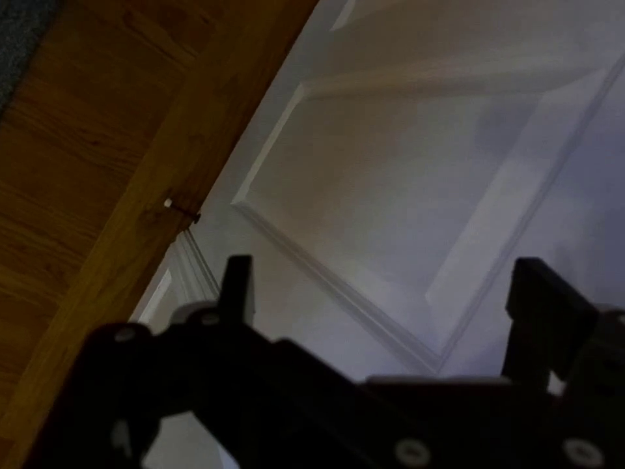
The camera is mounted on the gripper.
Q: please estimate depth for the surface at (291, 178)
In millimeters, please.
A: approx. 676 mm
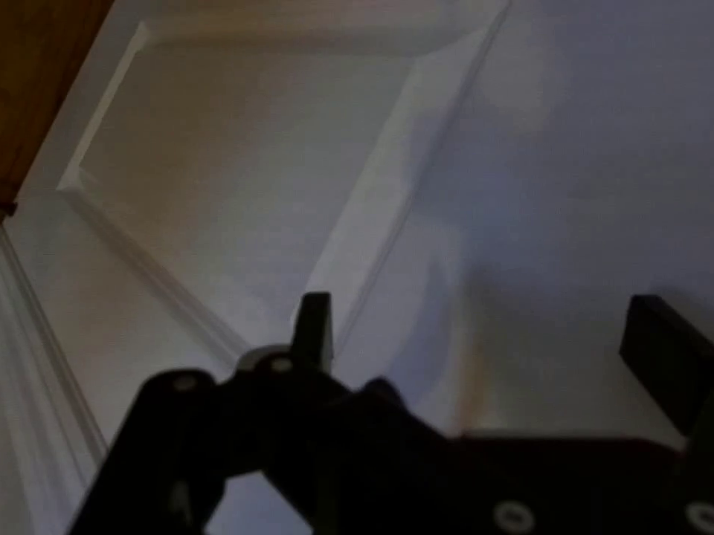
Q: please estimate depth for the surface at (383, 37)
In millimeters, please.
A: approx. 336 mm
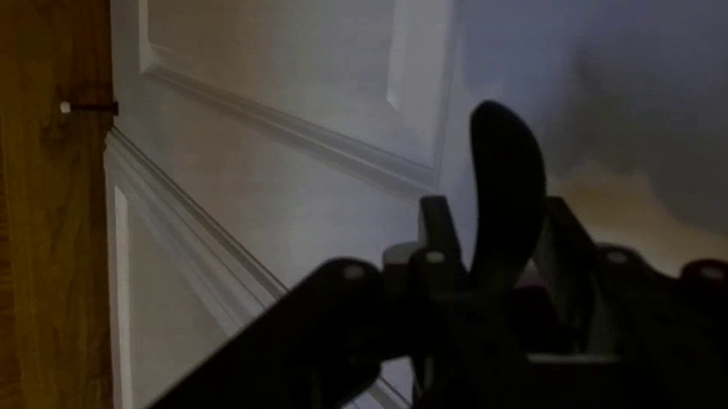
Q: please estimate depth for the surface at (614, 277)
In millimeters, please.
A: approx. 117 mm
